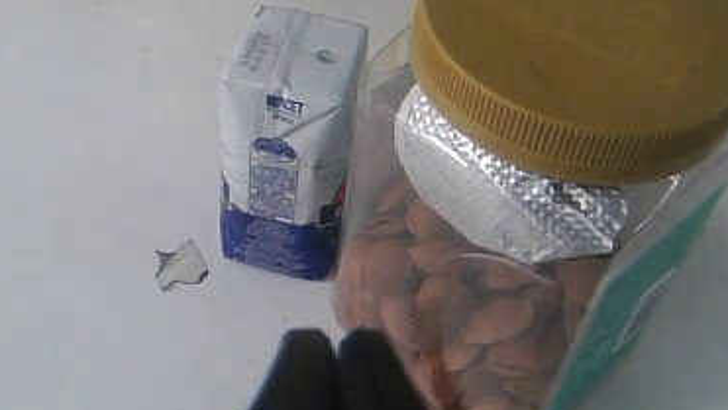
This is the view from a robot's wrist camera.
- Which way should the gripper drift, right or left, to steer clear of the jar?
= left
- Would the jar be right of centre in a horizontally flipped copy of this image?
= no
